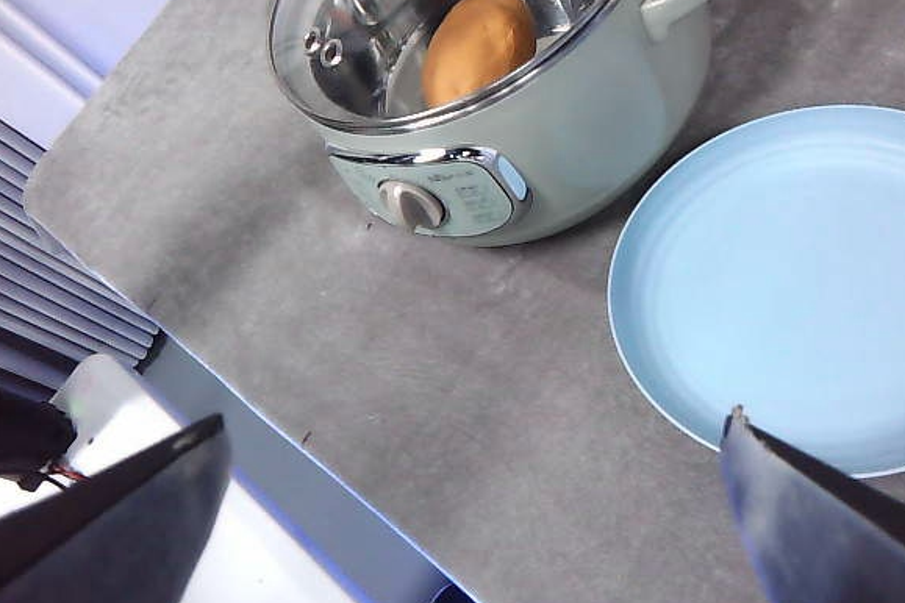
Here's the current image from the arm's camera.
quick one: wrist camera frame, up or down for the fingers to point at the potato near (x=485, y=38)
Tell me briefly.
Should be up.
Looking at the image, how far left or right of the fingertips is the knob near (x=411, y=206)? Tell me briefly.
Estimate: 1.4 inches left.
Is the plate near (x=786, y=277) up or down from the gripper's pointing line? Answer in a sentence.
Move the gripper down.
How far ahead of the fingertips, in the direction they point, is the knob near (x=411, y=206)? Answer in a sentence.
That'd be 10.3 inches.
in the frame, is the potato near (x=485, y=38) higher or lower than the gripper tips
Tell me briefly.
The potato near (x=485, y=38) is higher in the frame.
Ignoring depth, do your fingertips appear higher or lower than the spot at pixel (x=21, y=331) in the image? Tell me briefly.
In the image, the fingertips appear lower than the spot at pixel (x=21, y=331).
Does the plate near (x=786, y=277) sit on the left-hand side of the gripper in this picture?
No.
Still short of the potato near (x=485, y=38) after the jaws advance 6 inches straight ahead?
Yes.
